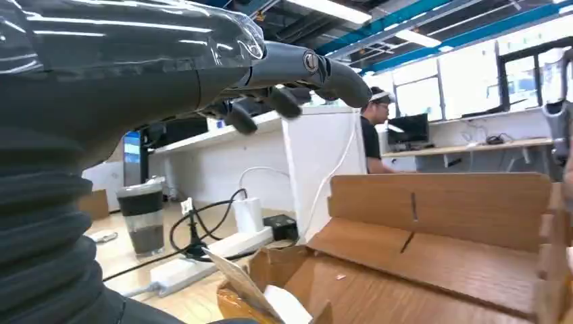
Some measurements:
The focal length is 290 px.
**What's the z-distance of the surface at (327, 174) from the camera?**
55.6 cm

**Range to the surface at (356, 123)?**
60.5 cm

**Is the surface at (344, 181) farther from the camera than the surface at (254, 273)? Write 1 for yes and 0 for no.**
1

